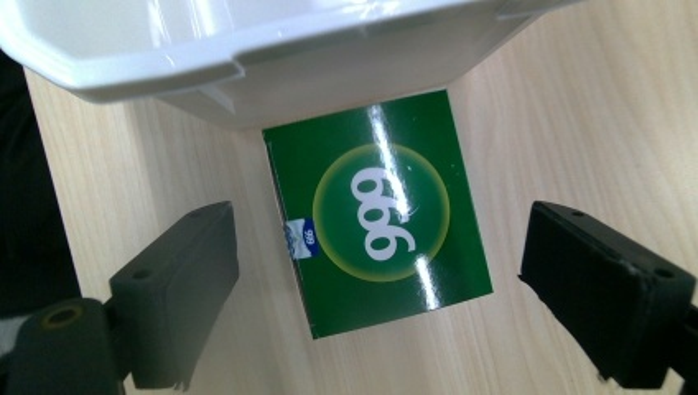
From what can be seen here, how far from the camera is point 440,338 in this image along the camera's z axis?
0.706 ft

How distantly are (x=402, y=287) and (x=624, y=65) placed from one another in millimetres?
199

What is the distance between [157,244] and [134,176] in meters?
0.158

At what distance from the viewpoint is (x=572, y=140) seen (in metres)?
0.214

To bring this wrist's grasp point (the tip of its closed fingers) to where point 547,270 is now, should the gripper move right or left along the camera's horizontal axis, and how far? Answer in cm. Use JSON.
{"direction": "right", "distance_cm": 4.1}

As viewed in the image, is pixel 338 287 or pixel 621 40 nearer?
pixel 338 287

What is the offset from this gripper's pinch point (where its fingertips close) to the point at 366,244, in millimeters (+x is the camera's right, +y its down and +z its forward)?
(-2, 10, 27)

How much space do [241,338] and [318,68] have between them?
0.165 metres

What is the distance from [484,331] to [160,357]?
0.197m

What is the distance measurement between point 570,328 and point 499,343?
0.499 ft

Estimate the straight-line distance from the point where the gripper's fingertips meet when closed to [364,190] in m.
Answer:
0.029

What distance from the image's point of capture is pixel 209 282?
0.268 ft

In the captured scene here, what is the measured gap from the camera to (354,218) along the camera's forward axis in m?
0.139

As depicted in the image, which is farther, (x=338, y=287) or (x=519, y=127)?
(x=519, y=127)

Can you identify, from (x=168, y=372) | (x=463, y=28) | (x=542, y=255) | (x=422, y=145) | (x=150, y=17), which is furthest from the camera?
(x=150, y=17)

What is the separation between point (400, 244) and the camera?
13.9 cm

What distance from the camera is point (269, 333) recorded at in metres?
0.212

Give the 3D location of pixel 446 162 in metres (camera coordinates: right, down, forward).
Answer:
(0.039, -0.014, 0.139)

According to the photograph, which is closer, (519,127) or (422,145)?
(422,145)

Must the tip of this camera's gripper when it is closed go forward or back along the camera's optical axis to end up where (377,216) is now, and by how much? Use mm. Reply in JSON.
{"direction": "forward", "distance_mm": 26}

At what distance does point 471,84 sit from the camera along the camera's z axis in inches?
8.32

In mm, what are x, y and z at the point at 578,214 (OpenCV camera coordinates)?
(57, 4, 88)

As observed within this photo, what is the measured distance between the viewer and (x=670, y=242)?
0.217 meters

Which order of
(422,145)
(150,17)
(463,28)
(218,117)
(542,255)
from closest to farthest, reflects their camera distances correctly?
(542,255), (463,28), (422,145), (218,117), (150,17)

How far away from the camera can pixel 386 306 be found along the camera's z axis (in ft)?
0.459

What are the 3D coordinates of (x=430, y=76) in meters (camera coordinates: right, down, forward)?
(0.042, -0.062, 0.180)

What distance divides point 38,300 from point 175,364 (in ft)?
1.312
